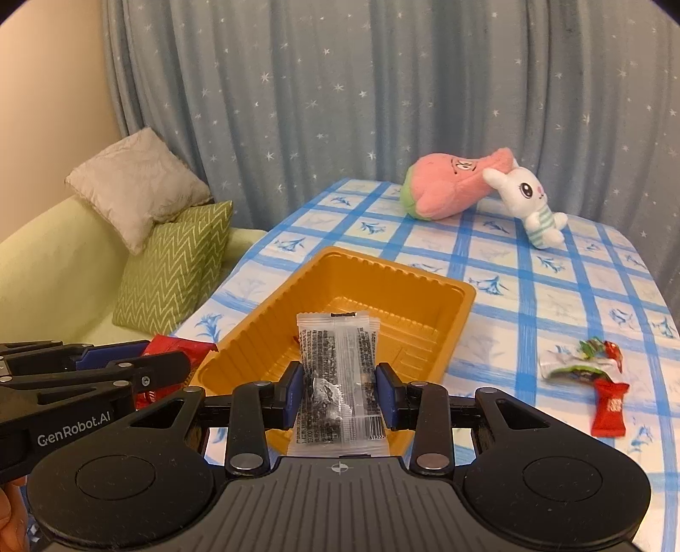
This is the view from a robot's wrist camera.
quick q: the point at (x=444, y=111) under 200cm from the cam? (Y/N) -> Y
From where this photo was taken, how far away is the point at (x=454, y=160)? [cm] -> 56.5cm or so.
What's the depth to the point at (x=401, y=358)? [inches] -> 14.4in, roughly.
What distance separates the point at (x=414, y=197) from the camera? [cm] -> 57.8cm from the camera.
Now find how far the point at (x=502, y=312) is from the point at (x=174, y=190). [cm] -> That's roughly 109.3cm.
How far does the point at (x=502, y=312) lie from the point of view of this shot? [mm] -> 405mm from the camera.
